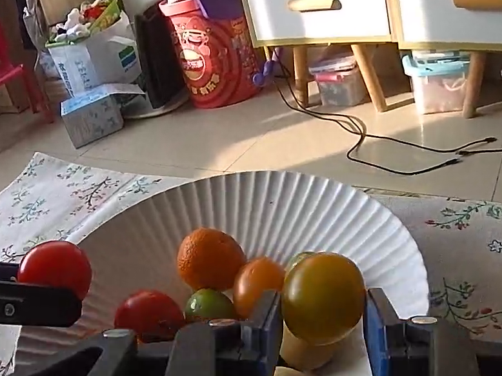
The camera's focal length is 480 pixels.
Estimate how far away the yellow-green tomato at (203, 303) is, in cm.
23.0
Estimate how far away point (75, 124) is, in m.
1.341
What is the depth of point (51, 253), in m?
0.196
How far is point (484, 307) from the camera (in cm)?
22.4
